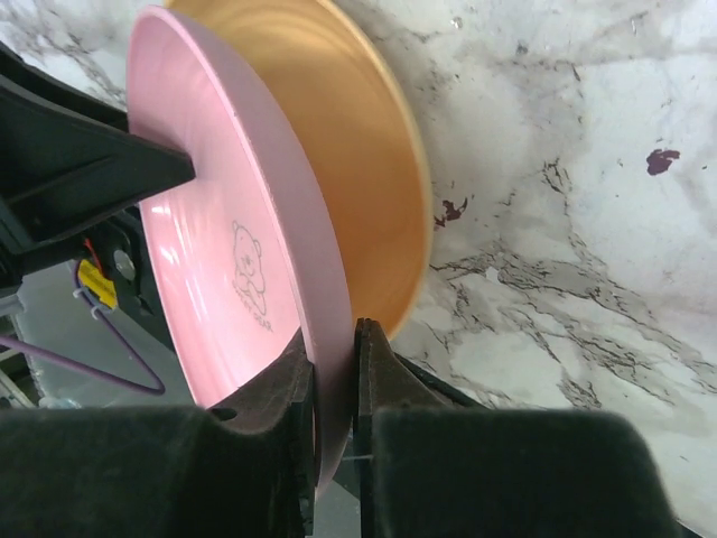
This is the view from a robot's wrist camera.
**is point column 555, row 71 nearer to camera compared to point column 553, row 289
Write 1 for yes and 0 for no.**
1

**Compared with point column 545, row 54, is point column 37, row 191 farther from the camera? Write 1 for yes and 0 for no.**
1

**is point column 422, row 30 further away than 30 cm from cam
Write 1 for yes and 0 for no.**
0

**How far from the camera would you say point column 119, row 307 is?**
45.0 cm

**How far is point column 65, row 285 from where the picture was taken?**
52.0 cm

